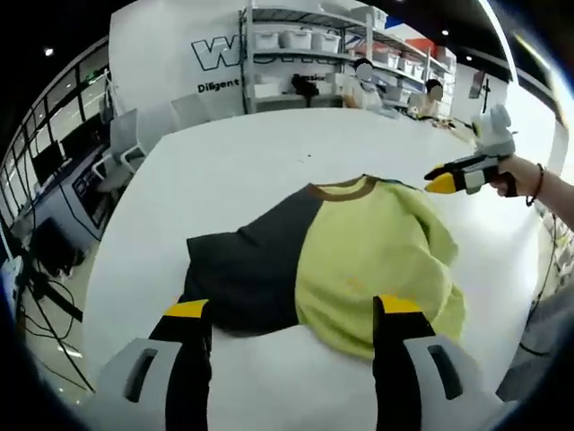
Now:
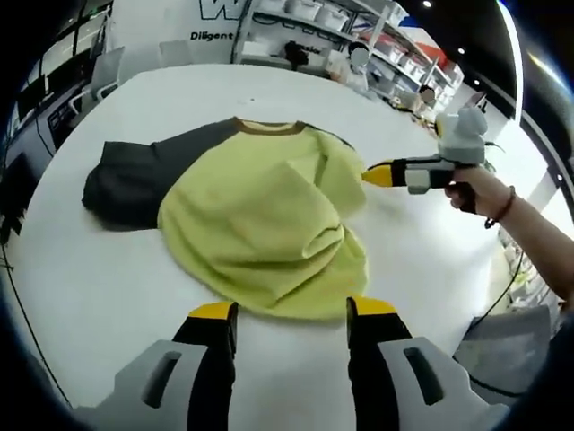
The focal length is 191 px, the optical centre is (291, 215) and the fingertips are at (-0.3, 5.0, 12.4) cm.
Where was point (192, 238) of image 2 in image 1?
[348, 328]
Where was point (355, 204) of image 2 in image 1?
[452, 256]
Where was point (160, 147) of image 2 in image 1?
[253, 233]
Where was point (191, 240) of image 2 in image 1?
[348, 330]
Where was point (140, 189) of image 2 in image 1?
[261, 287]
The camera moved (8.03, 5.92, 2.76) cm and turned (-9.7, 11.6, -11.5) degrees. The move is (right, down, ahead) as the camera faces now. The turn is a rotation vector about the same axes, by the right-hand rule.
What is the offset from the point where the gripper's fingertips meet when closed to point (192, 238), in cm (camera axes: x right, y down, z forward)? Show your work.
Match in image 1: (348, 328)
Lens distortion: too large to triangulate
Depth by eye ≈ 13.7 cm
Right of the camera ≈ -7.9 cm
Down from the camera ≈ 1.9 cm
From the fingertips = (right, down, depth) − fingertips = (-7.9, 1.9, 13.7) − (-0.3, 5.0, 12.4) = (-7.6, -3.1, 1.3) cm
Would closing now pinch that exact spot? no
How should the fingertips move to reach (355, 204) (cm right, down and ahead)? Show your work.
Match in image 1: (452, 256)
Lens distortion: too large to triangulate
Depth by eye ≈ 16.7 cm
Right of the camera ≈ 5.9 cm
Down from the camera ≈ -1.0 cm
From the fingertips = (right, down, depth) − fingertips = (5.9, -1.0, 16.7) − (-0.3, 5.0, 12.4) = (6.2, -6.0, 4.3) cm
Would closing now pinch that exact spot? no
